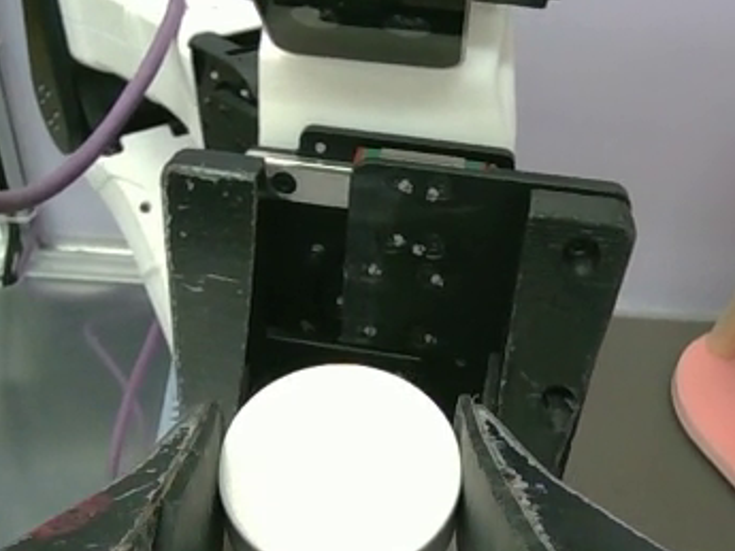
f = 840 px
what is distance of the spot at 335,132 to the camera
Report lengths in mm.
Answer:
194 mm
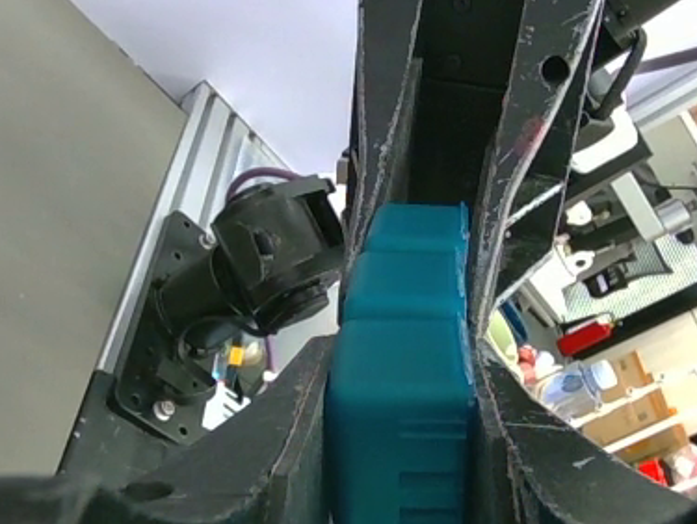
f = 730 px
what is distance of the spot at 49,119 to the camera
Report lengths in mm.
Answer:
542 mm
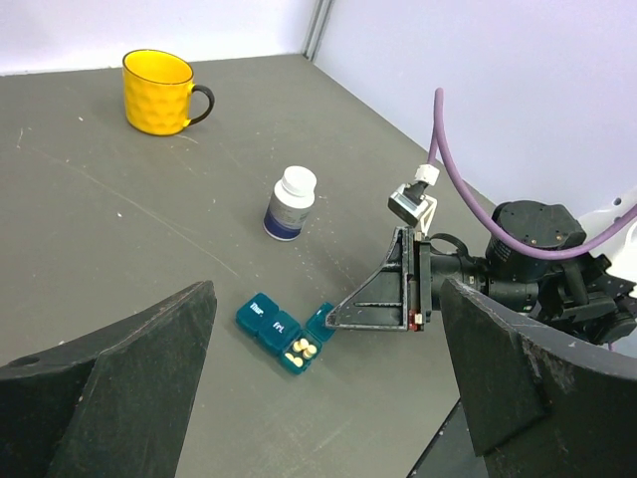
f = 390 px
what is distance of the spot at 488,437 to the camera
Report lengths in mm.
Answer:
105 mm
